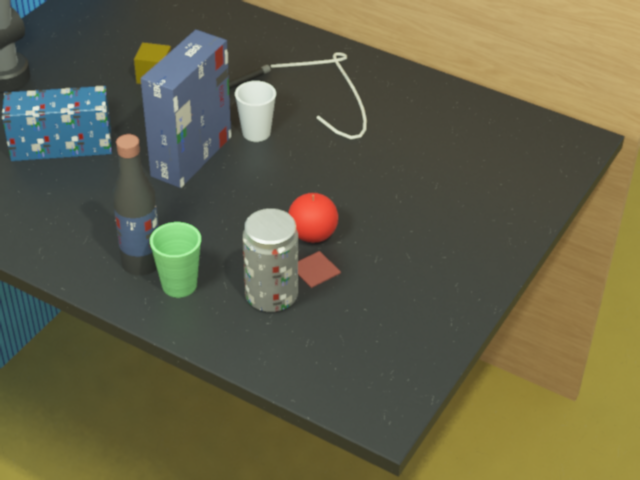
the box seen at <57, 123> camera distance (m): 2.00
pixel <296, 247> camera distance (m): 1.75
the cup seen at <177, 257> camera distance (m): 1.76
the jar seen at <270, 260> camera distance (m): 1.73
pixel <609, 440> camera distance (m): 2.60
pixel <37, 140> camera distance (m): 2.02
